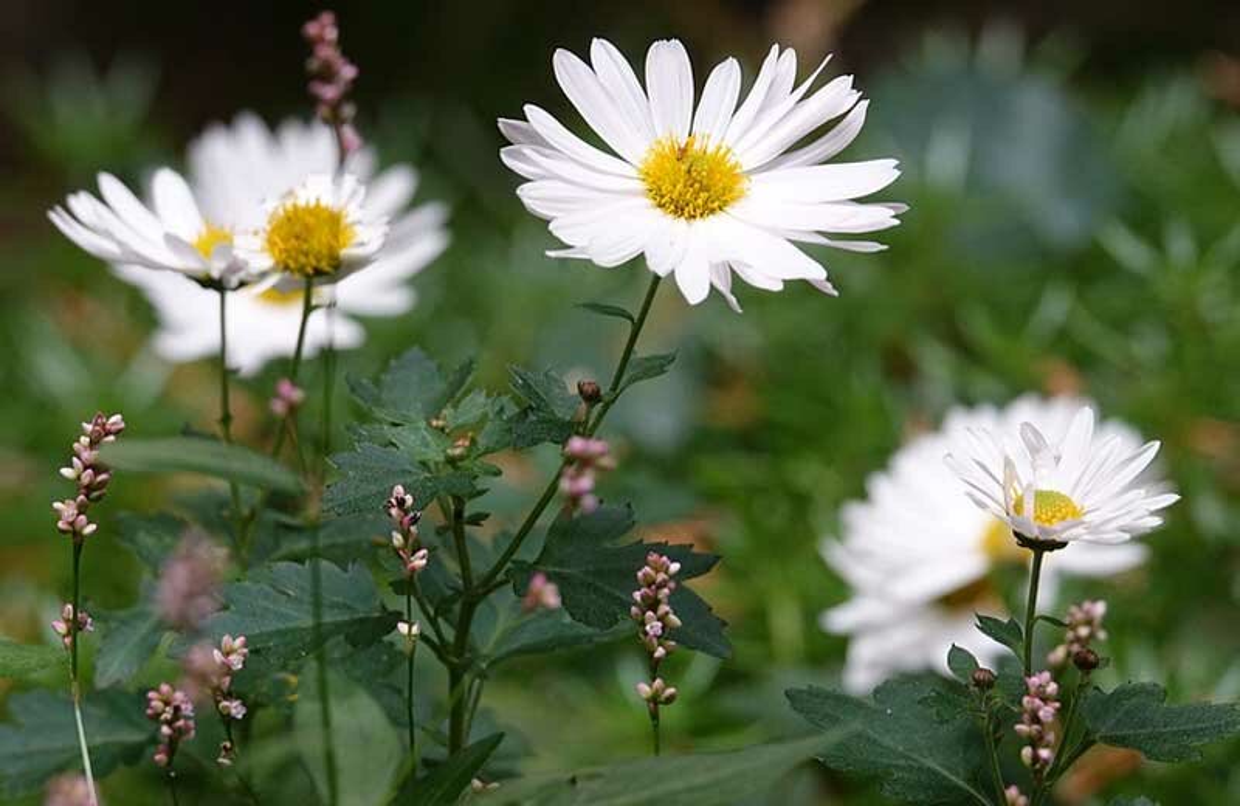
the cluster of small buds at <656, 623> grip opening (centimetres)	0.6
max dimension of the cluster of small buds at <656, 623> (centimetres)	2.3
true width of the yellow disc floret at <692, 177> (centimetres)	1.6
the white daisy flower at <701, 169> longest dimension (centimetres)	6.0
